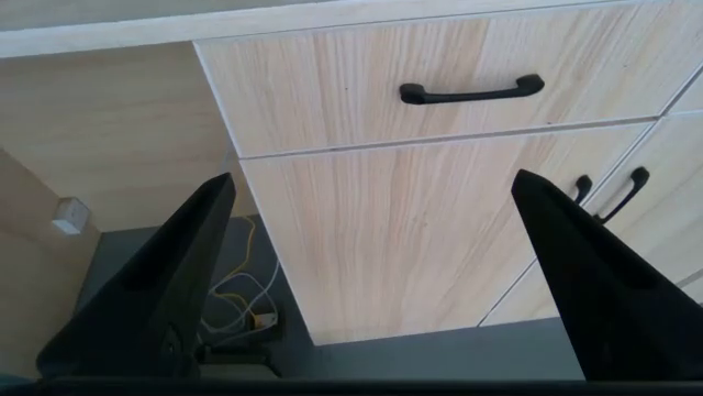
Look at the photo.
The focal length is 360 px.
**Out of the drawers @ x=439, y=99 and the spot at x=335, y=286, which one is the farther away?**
The spot at x=335, y=286, by depth.

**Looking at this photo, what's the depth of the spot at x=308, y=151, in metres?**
0.387 metres.

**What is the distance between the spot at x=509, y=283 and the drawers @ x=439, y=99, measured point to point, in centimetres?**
60.9 centimetres

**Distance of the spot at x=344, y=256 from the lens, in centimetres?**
That's 60.5 centimetres.

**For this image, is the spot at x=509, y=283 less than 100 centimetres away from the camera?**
yes

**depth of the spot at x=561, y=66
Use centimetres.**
I'd estimate 34.3 centimetres.

